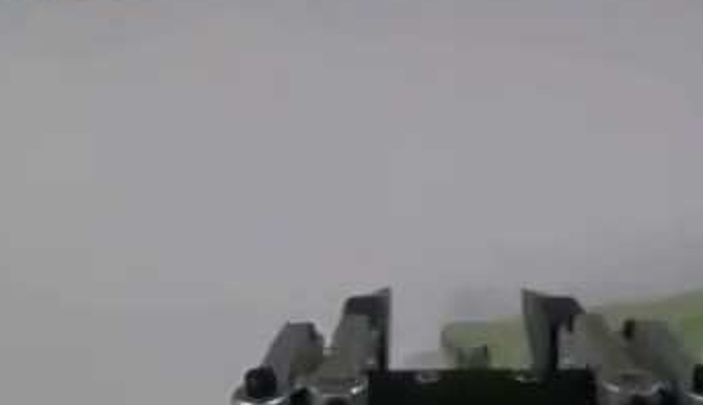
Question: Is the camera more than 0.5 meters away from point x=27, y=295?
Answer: nope

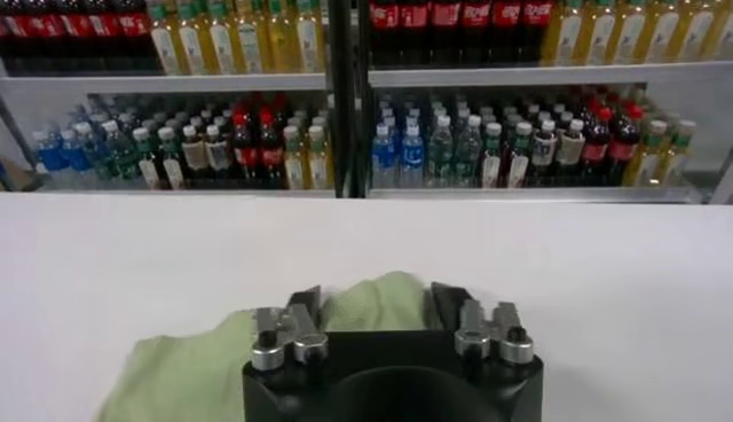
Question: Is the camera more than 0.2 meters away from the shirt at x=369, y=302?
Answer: yep

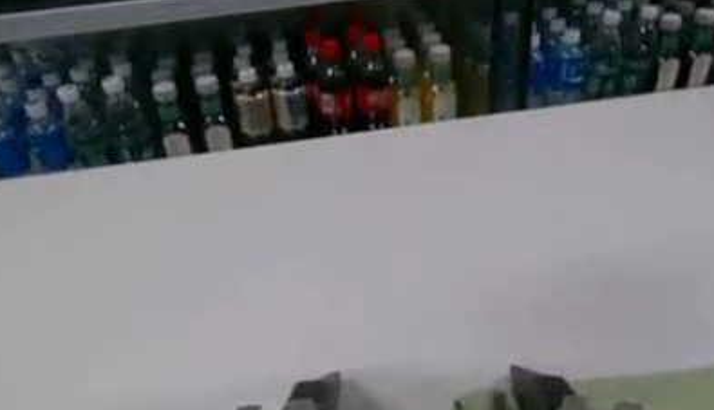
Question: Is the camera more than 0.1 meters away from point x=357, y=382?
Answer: yep

